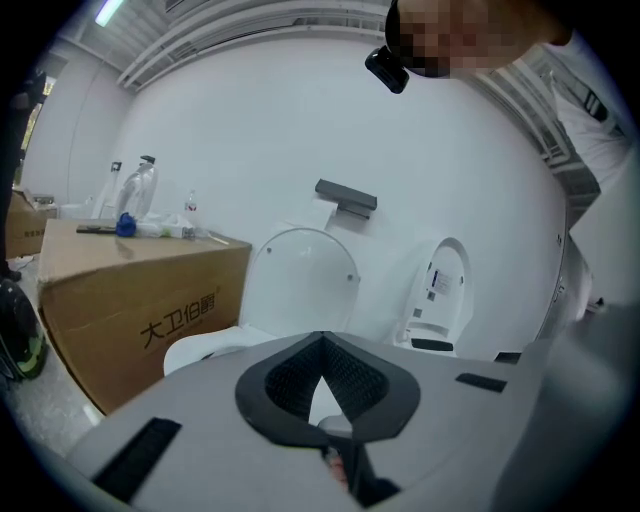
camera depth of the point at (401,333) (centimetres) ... 59.8
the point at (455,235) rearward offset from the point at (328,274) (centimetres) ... 23.2
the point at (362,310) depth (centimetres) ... 77.8
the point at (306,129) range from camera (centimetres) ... 67.0
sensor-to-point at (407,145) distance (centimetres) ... 64.3
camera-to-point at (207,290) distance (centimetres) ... 50.6
